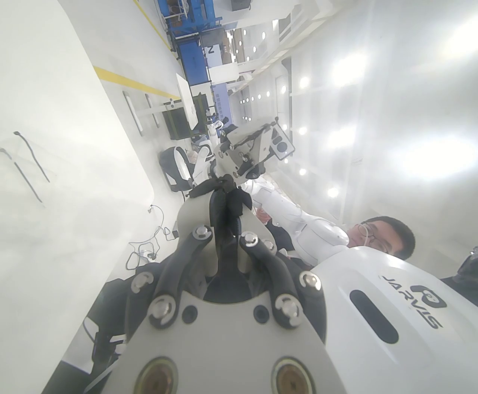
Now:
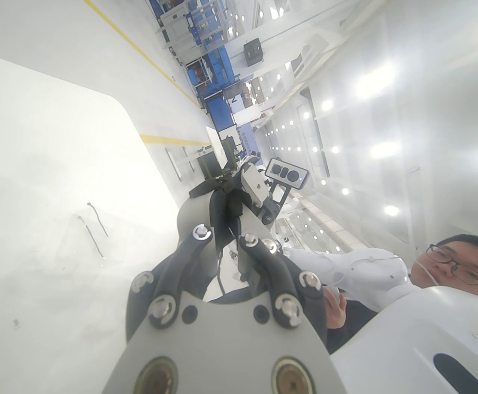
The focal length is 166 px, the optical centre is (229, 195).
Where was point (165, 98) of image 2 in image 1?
[123, 21]
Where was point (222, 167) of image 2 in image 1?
[191, 128]
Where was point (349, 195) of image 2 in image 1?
[304, 175]
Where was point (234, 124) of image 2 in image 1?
[209, 80]
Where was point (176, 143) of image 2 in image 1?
[137, 87]
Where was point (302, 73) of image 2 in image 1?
[287, 39]
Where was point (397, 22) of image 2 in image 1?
[383, 9]
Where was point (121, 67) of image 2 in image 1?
out of view
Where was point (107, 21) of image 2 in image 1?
out of view
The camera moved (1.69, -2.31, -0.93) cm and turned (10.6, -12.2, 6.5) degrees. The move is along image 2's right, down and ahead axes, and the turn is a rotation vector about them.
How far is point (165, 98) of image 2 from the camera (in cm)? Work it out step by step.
Same point in image 1: (123, 21)
Lens distortion: small
Corrected for the turn = (123, 21) rotated by (-10.6, 12.2, -6.5) degrees = (165, 96)
Disparity in y = 96 - 98 = -2 px, too small to triangulate
Depth: about 288.9 cm
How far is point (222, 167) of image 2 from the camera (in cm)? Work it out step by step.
Same point in image 1: (191, 128)
Lens distortion: small
Corrected for the turn = (191, 128) rotated by (-10.6, 12.2, -6.5) degrees = (223, 165)
Disparity in y = 165 - 167 = -2 px, too small to triangulate
Depth: about 224.7 cm
